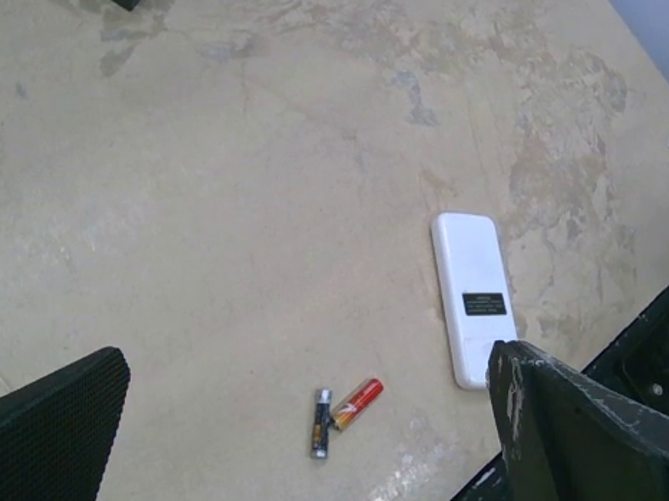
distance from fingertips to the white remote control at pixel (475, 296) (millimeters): 322
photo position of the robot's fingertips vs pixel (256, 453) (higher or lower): higher
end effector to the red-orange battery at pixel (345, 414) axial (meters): 0.10
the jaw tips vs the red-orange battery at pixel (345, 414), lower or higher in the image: higher
